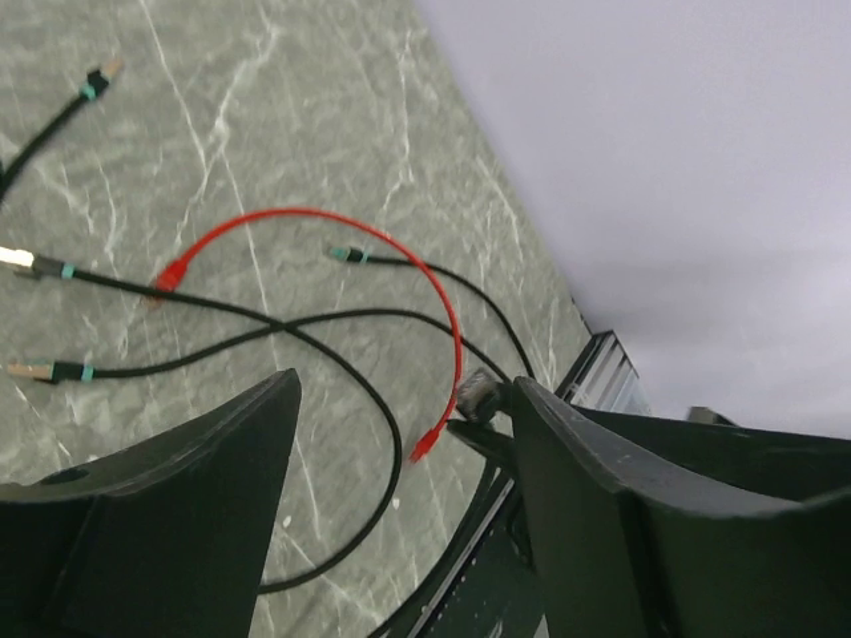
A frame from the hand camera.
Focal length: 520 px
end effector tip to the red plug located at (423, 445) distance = 341 mm
